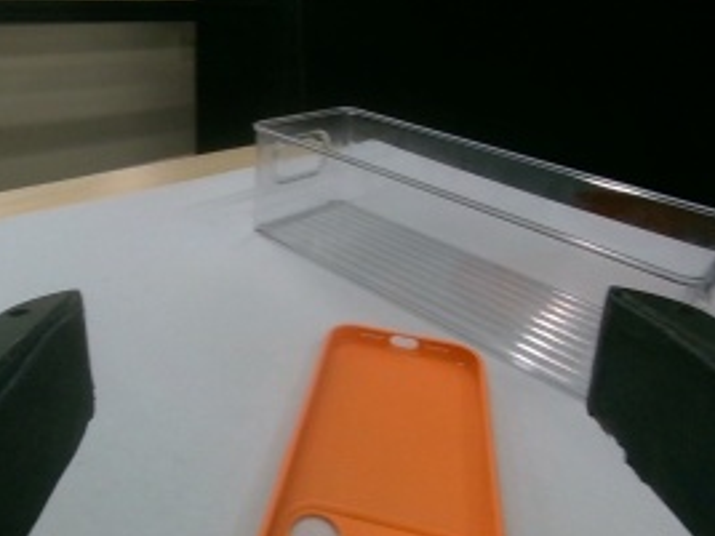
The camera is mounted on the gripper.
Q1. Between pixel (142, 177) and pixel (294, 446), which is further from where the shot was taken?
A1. pixel (142, 177)

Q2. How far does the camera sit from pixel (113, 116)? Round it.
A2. approx. 158 cm

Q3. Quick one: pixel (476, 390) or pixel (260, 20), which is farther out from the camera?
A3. pixel (260, 20)

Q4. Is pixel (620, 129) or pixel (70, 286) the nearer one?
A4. pixel (70, 286)

